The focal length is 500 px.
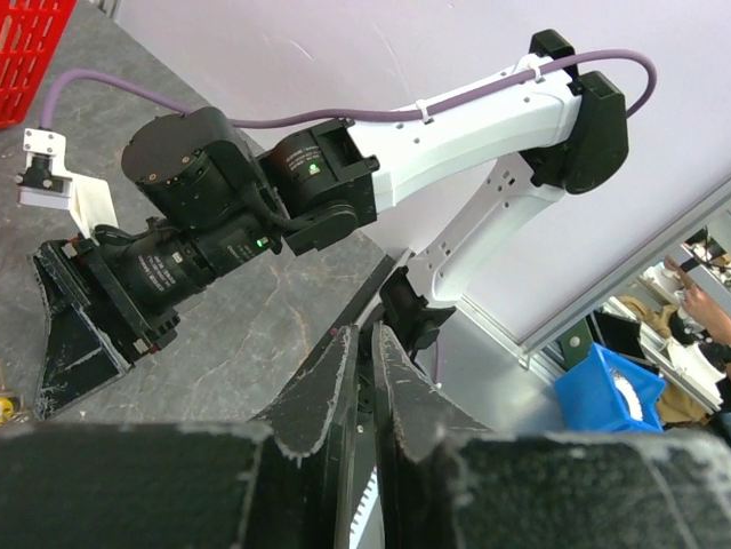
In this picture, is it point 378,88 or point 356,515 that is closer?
point 356,515

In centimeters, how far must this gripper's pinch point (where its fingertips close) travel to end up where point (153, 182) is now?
19.9

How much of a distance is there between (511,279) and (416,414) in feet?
2.799

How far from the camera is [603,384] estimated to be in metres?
0.818

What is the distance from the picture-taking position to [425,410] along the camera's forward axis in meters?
0.087

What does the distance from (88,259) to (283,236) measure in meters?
0.131

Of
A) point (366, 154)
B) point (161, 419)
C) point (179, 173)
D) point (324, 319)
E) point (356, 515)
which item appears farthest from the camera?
point (324, 319)

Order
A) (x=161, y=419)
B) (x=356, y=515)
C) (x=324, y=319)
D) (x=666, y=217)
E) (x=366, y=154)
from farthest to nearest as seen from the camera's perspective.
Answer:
(x=666, y=217) → (x=324, y=319) → (x=356, y=515) → (x=161, y=419) → (x=366, y=154)

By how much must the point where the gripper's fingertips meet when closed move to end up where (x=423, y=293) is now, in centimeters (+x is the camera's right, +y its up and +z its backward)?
(6.7, -0.3, -42.7)

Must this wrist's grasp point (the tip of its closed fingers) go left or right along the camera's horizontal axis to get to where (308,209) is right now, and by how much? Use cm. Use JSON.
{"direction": "left", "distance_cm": 4.0}

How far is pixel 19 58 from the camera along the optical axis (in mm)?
512

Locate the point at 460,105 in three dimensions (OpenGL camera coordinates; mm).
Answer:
(73, 129, -377)

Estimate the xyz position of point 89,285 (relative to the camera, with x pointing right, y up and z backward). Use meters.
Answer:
(-0.187, -0.007, -0.335)

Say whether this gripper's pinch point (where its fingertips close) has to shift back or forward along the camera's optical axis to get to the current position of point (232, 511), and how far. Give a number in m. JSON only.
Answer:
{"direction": "back", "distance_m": 0.116}

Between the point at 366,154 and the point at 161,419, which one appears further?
the point at 161,419

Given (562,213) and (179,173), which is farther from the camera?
(562,213)

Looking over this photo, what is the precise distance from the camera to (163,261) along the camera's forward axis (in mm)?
349

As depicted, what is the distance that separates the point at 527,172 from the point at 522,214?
4.7cm

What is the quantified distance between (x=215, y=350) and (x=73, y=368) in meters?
0.214

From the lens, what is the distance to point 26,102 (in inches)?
22.38

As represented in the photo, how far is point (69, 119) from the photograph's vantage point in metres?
0.653

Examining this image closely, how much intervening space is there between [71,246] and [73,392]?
3.99 inches

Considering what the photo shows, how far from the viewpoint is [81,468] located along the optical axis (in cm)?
3.2

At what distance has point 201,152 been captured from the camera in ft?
0.962

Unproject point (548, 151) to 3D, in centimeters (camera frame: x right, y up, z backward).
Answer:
(16.5, 11.1, -44.2)

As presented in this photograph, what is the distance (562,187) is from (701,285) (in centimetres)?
57.8

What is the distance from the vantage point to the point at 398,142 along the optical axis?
363 mm
